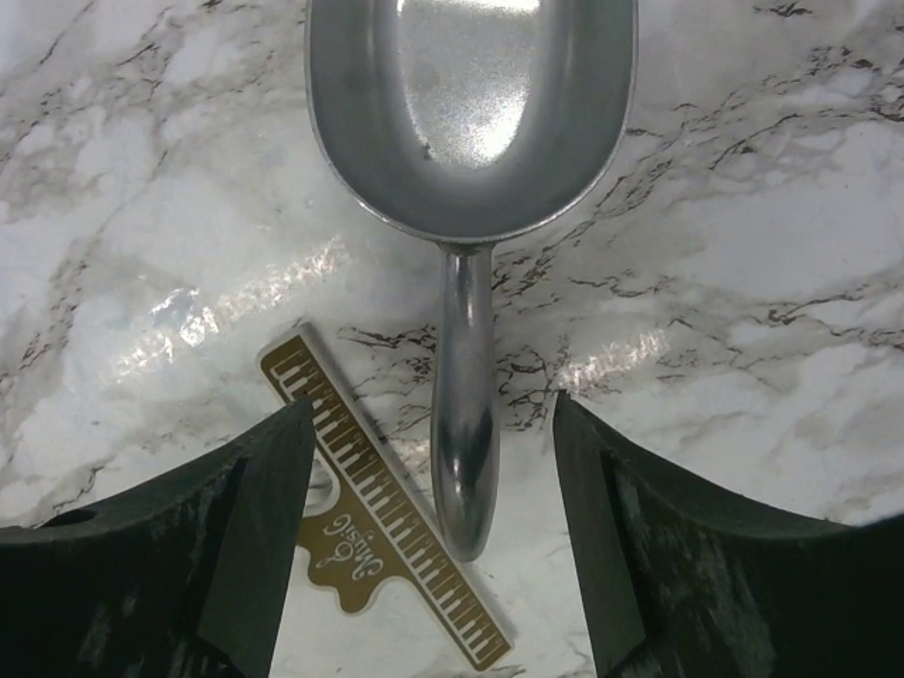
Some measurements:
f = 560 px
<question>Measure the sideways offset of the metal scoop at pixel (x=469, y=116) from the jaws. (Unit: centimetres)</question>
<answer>1.1 centimetres right, approximately.</answer>
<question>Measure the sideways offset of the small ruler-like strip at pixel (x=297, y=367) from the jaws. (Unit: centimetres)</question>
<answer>4.7 centimetres left, approximately.</answer>
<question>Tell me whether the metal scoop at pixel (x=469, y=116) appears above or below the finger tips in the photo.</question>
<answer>The metal scoop at pixel (x=469, y=116) appears above the finger tips in the photo.</answer>
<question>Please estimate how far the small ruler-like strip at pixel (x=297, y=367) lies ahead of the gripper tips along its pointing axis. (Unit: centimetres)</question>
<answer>Around 3.2 centimetres forward.</answer>
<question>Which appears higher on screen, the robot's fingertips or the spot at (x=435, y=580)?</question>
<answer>The robot's fingertips are higher in the 2D image.</answer>
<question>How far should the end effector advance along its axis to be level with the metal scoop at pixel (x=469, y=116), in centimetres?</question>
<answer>Approx. 8.5 centimetres.</answer>
